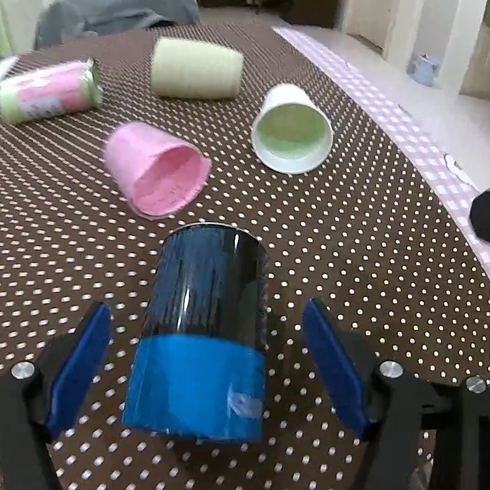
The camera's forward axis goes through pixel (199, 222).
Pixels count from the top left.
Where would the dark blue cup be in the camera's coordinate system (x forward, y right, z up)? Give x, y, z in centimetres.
(12.1, -0.1, -4.5)
